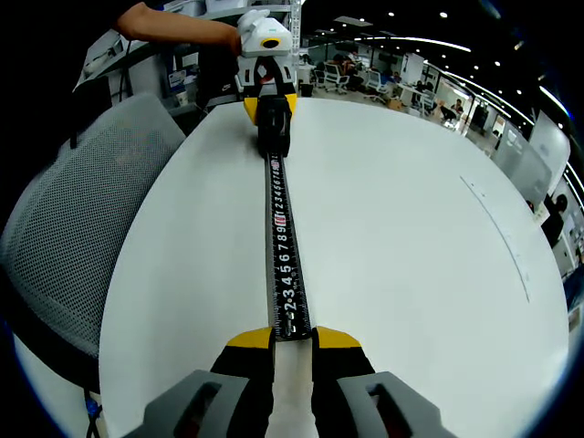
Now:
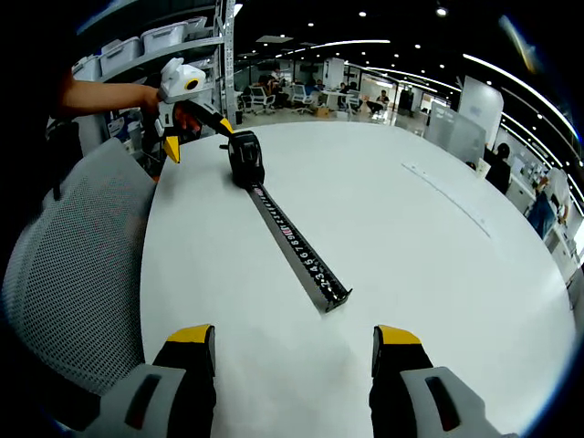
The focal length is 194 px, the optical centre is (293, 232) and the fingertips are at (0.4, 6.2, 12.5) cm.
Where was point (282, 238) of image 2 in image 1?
[270, 226]
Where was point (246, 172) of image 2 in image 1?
[268, 141]
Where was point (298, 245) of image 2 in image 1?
[285, 240]
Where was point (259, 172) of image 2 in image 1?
[283, 142]
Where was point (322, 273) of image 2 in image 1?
[292, 277]
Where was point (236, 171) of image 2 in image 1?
[261, 137]
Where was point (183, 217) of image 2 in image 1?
[190, 178]
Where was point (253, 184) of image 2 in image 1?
[273, 155]
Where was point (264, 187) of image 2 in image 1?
[283, 161]
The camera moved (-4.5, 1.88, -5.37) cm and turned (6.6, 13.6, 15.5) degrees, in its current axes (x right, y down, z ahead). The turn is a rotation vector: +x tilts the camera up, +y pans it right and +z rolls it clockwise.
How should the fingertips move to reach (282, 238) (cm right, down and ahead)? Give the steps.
Match in image 1: (270, 226)
Lens distortion: small
Corrected for the turn = (270, 226) rotated by (-6.6, -13.6, -15.5) degrees = (224, 262)
Parallax in x = 224 - 282 = -58 px
Pixels from centre = 224 - 293 = -69 px
Depth = (focal length · move right - pixels from centre · move ahead) / parallax = (194 · (-4.5) - (-69) · (-5.37)) / (-58) = (-873 - 370.53) / (-58) = -1243.53 / (-58) = 21.4 cm
Right of the camera = (x - centre x) · depth / focal length = (282 - 293) · 21.4 / 194 = -1.2 cm
Down from the camera = (y - centre y) · depth / focal length = (238 - 232) · 21.4 / 194 = 0.7 cm
Offset = (right, down, depth) - fingertips = (-1.2, 0.7, 21.4) - (0.4, 6.2, 12.5) = (-1.6, -5.5, 8.9) cm
Between the fingers? no
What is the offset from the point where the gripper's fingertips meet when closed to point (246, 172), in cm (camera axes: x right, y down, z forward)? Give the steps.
Match in image 1: (268, 141)
Lens distortion: small
Corrected for the turn = (268, 141) rotated by (-6.6, -13.6, -15.5) degrees = (200, 178)
Parallax in x = 200 - 246 = -46 px
Pixels from centre = 200 - 293 = -93 px
Depth = (focal length · move right - pixels from centre · move ahead) / parallax = (194 · (-4.5) - (-93) · (-5.37)) / (-46) = (-873 - 499.41) / (-46) = -1372.41 / (-46) = 29.8 cm
Right of the camera ≈ -7.7 cm
Down from the camera ≈ -9.8 cm
Offset = (right, down, depth) - fingertips = (-7.7, -9.8, 29.8) - (0.4, 6.2, 12.5) = (-8.1, -16.0, 17.3) cm
Between the fingers? no
